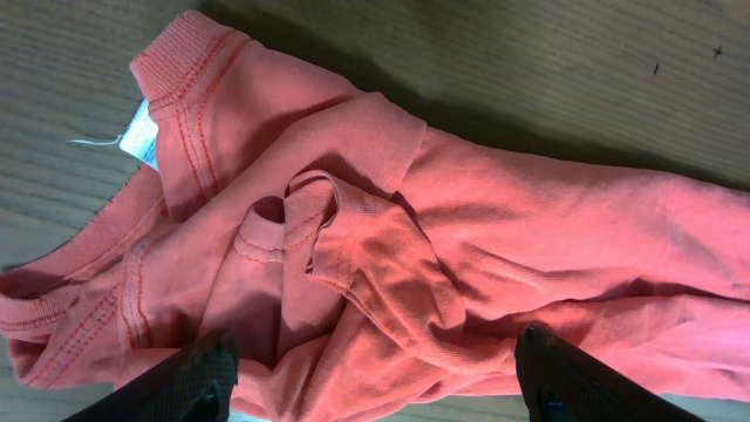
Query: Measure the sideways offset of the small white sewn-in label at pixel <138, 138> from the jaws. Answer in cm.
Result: The sideways correction needed to align the end effector with the small white sewn-in label at pixel <138, 138> is 9.8 cm left.
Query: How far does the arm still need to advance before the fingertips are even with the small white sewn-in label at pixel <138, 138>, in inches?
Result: Looking down the gripper's axis, the fingertips are behind the small white sewn-in label at pixel <138, 138> by 3.3 in.
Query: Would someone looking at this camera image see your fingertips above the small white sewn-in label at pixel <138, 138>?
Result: No.
